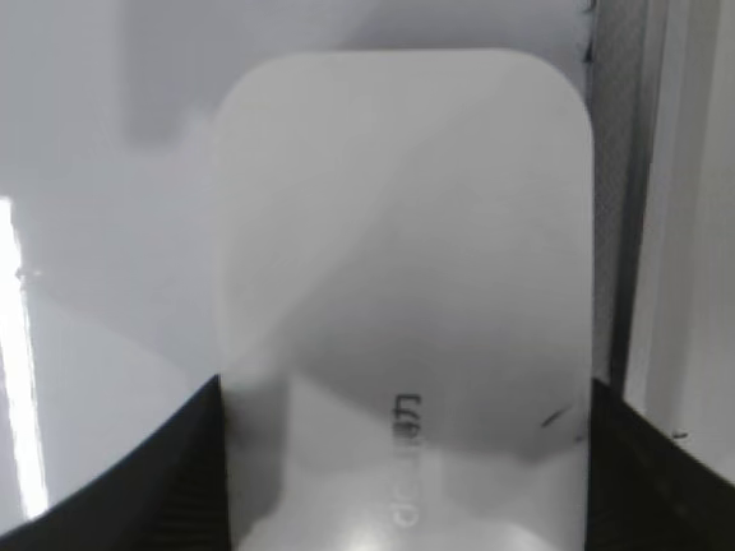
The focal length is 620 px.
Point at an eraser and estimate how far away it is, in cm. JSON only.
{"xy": [401, 254], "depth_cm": 10.0}
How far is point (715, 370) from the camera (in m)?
0.142
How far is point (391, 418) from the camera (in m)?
0.104
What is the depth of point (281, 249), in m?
0.100
